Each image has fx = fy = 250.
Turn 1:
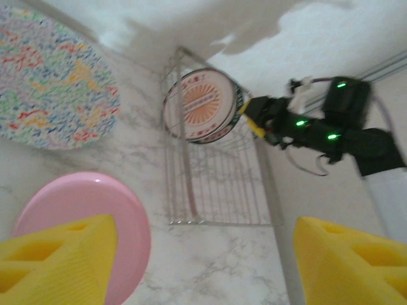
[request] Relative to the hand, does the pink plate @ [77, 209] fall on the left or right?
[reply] left
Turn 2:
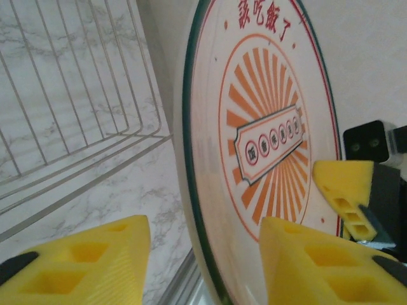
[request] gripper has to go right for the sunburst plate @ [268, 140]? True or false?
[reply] true
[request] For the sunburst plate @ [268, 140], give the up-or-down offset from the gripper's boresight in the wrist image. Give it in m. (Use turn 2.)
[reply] up by 0.012
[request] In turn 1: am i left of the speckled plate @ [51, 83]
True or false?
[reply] false
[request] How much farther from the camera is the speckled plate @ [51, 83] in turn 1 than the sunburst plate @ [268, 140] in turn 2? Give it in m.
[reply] 0.277
